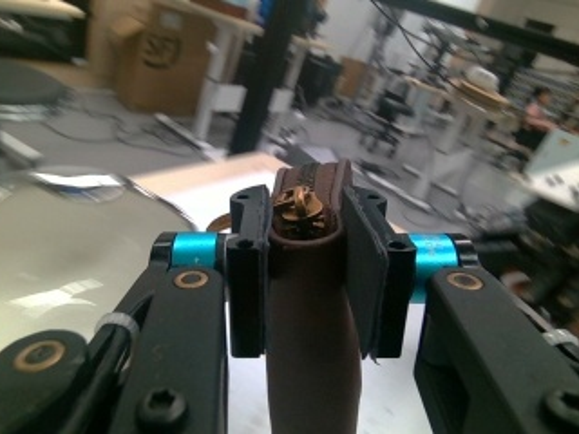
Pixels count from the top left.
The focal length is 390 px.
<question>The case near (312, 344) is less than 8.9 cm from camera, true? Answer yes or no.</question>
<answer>No</answer>
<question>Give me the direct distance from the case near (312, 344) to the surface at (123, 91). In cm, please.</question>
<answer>Around 255.9 cm</answer>
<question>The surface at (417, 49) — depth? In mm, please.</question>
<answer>Around 3993 mm</answer>
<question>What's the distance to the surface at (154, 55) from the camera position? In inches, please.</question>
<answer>Around 86.8 in</answer>
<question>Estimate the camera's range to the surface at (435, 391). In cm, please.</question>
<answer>Around 7.6 cm</answer>
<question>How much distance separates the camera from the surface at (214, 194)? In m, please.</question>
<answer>Around 0.530 m</answer>
